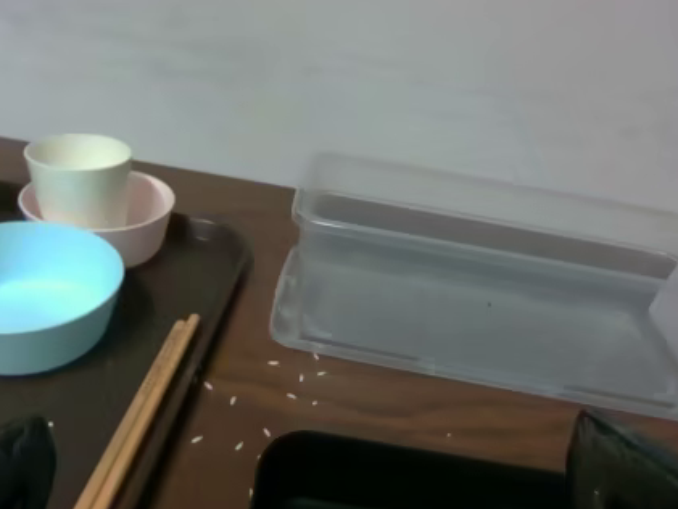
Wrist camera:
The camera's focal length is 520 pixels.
Q: Wider than 100 millimeters? I mean the small white cup. Answer yes or no.
A: no
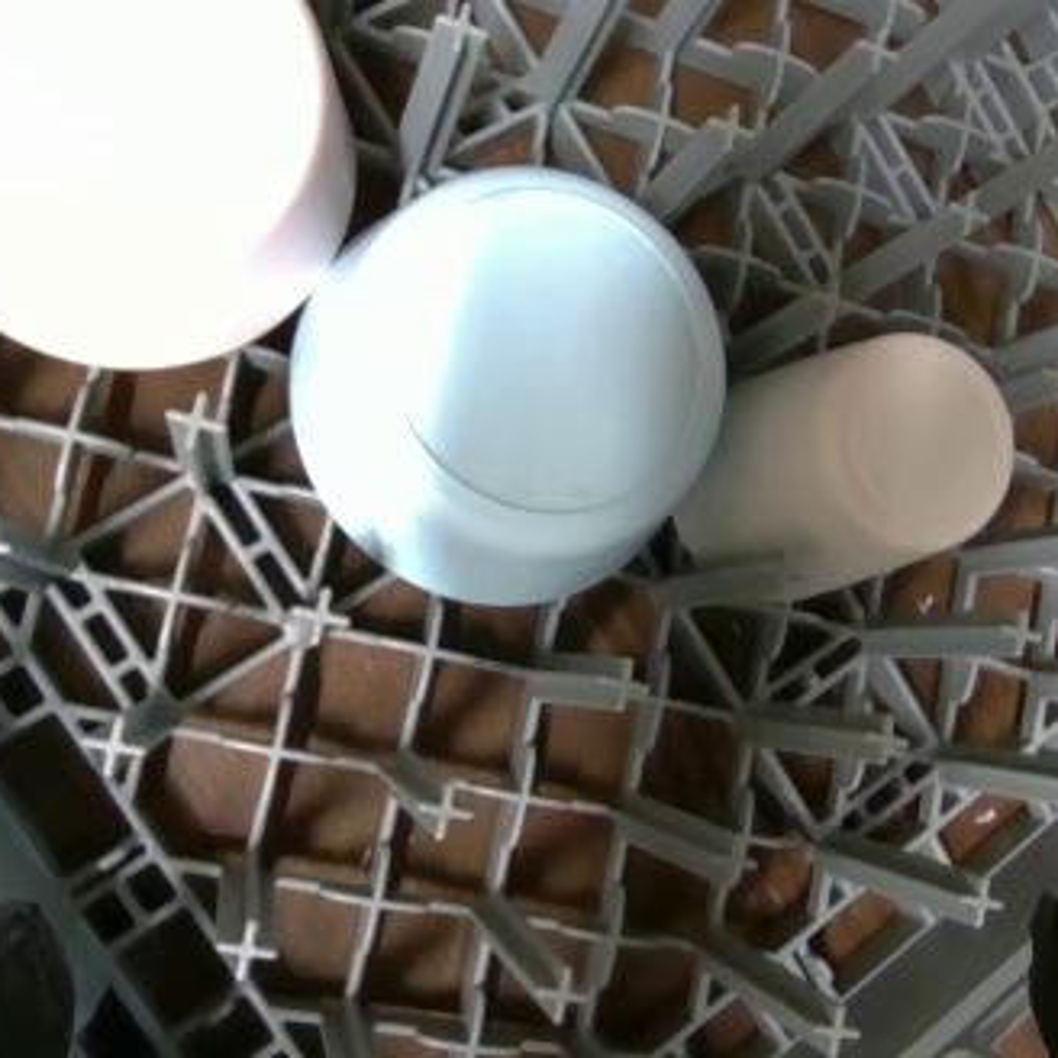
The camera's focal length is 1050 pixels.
Q: Wider than 200 millimeters? I mean the small white bowl seen at <508, 372>. Answer yes or no.
A: no
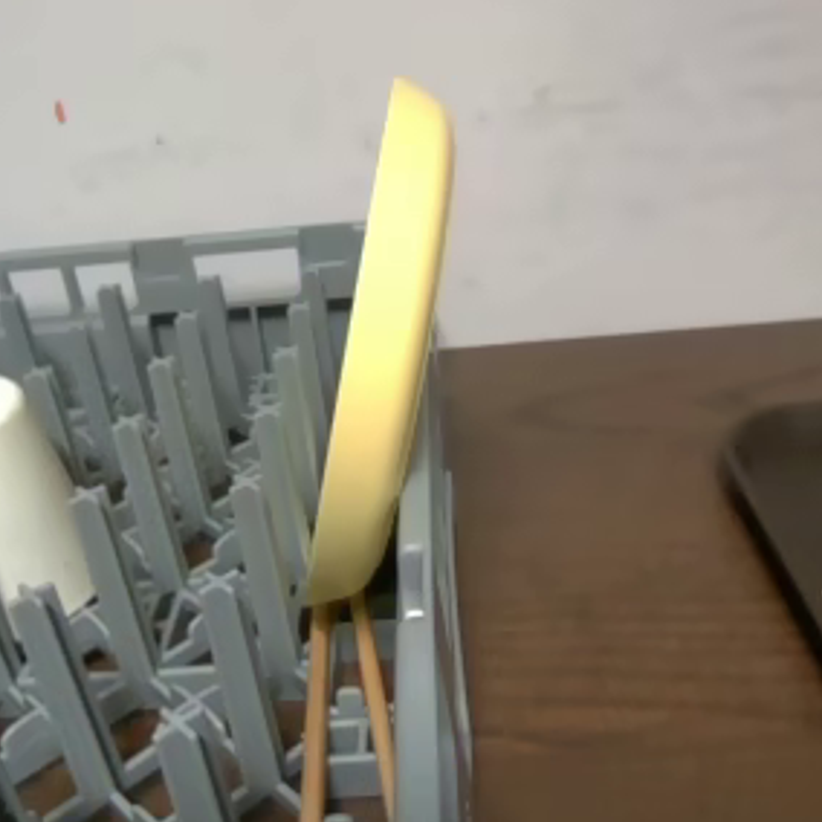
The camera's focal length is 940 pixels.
Q: Wider than 40 millimeters? I mean the pale yellow plate. Answer yes or no.
A: no
